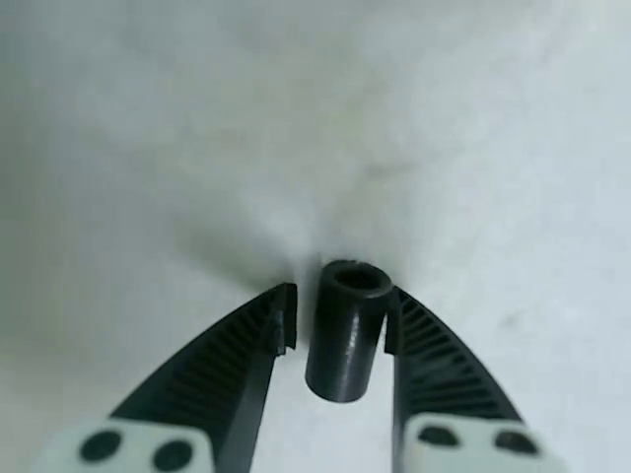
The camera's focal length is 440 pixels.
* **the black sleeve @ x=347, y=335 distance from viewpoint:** 12.2 cm
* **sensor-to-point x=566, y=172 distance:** 11.5 cm
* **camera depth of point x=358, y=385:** 13.2 cm
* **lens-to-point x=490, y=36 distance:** 10.1 cm
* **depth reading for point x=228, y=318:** 11.4 cm
